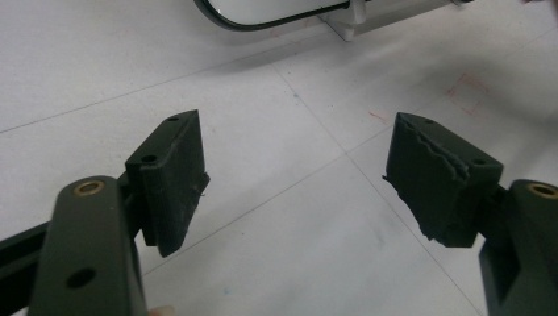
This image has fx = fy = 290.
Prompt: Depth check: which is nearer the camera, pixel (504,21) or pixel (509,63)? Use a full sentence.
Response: Checking pixel (504,21) against pixel (509,63), the one with less depth is pixel (509,63).

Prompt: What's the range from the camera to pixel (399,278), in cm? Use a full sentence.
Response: Pixel (399,278) lies at roughly 14.1 centimeters from the camera.

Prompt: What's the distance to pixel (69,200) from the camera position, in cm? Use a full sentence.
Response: The distance from the camera to pixel (69,200) is 6.8 centimeters.

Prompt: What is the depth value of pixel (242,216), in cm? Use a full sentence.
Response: Along the camera's viewing axis, pixel (242,216) is 14.0 centimeters out.

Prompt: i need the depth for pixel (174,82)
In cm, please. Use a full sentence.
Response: From where the picture was taken, pixel (174,82) is about 17.3 centimeters away.

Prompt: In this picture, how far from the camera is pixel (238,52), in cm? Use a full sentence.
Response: The depth at pixel (238,52) is 19.8 centimeters.

